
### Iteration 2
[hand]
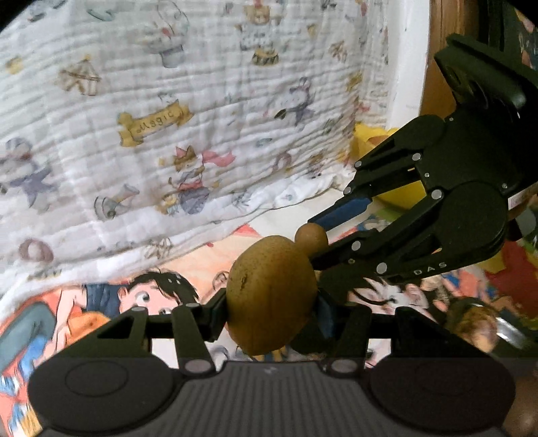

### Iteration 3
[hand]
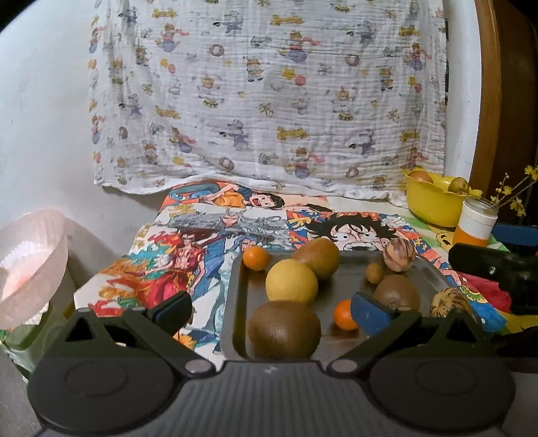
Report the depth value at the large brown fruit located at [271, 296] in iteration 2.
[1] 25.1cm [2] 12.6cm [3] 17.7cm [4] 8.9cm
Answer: 2
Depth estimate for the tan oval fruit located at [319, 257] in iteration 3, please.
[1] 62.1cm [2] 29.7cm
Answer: 2
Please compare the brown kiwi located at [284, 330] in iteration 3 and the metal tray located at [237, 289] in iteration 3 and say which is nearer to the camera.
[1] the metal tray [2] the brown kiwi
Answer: 2
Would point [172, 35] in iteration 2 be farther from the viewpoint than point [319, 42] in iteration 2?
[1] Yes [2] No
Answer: 2
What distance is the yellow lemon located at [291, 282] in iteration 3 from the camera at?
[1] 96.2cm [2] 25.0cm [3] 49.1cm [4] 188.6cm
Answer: 2
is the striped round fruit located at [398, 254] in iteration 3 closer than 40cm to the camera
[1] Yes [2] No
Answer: 1
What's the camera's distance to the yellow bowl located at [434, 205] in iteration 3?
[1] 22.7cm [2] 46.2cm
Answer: 2
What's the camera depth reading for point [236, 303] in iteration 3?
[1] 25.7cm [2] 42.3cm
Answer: 1
